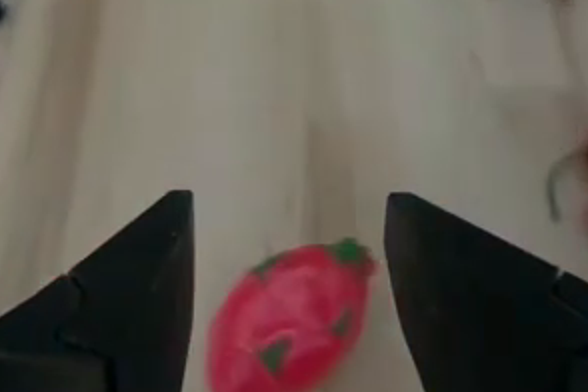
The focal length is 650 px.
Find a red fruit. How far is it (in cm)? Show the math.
Pixel: (289, 325)
Edges: (245, 277), (335, 367)
Span in the image = √((335 - 245)² + (367 - 277)²) = 127 px
Physical span ≈ 4.5 cm
Depth = focal length · physical span / span in the image = 650 · 4.5 / 127 = 23.0 cm
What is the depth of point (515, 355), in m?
0.07
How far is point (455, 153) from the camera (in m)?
0.31
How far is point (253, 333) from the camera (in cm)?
22.8
